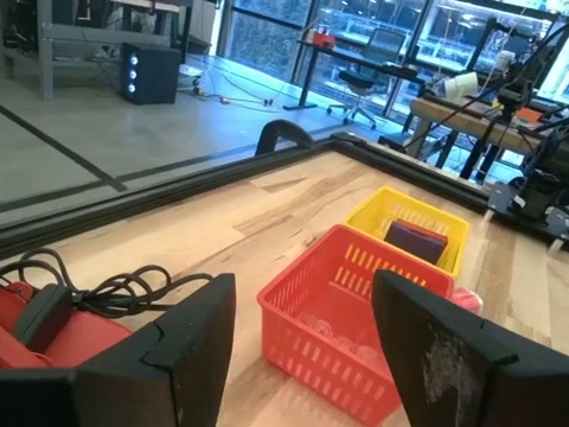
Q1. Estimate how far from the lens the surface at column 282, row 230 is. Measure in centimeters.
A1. Maybe 45.2cm.

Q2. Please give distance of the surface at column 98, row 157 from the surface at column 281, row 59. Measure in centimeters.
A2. I'd say 296.5cm.

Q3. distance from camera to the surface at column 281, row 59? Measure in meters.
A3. 4.770m, roughly.

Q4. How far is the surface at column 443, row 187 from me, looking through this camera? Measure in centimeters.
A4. Approximately 70.7cm.

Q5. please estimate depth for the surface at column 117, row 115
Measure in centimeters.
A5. It's roughly 330.1cm from the lens.

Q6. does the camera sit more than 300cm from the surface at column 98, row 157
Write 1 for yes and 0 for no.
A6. 0

